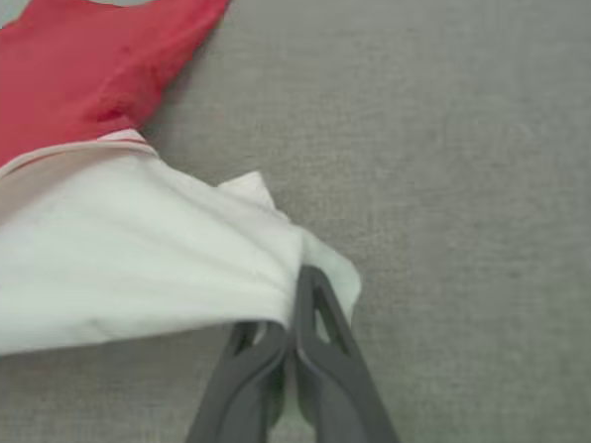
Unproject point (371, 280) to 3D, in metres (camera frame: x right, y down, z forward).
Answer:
(0.026, 0.021, 0.169)

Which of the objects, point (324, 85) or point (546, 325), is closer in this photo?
point (546, 325)

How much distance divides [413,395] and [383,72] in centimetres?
16.2

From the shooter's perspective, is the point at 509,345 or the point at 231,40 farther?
the point at 231,40

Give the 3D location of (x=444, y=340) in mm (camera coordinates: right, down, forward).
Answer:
(47, 38, 152)

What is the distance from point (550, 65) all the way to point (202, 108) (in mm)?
167

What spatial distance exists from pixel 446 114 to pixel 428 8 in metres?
0.096

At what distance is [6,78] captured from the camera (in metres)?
0.292

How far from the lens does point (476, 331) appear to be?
0.500 ft

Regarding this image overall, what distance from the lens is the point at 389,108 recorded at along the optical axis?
0.225 metres

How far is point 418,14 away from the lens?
0.277 meters

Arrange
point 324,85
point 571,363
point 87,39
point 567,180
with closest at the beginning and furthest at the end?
1. point 571,363
2. point 567,180
3. point 324,85
4. point 87,39

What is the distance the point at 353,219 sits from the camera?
187mm

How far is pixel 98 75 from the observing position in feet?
0.899

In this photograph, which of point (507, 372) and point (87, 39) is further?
point (87, 39)

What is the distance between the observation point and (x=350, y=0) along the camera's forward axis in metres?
0.301

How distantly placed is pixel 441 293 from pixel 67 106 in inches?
8.49

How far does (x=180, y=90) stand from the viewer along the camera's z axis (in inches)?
10.47

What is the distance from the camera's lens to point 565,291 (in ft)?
0.511

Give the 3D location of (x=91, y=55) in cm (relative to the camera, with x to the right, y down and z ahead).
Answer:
(-12.3, -10.0, 29.3)

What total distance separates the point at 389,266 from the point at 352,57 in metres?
0.133

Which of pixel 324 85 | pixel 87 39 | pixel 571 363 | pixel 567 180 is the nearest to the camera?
pixel 571 363

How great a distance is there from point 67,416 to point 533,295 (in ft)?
0.525
